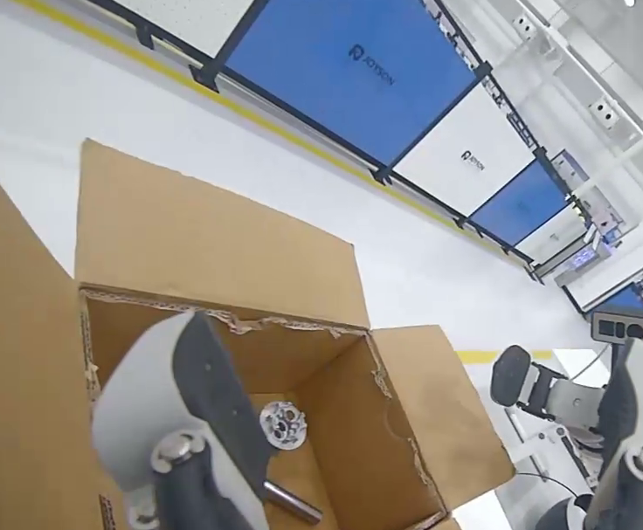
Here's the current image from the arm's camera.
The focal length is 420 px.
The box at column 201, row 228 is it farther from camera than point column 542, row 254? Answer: no
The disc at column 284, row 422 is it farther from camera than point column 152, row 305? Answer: yes
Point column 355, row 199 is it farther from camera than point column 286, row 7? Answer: yes
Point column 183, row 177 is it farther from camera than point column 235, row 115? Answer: no
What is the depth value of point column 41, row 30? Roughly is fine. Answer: ~1.8 metres
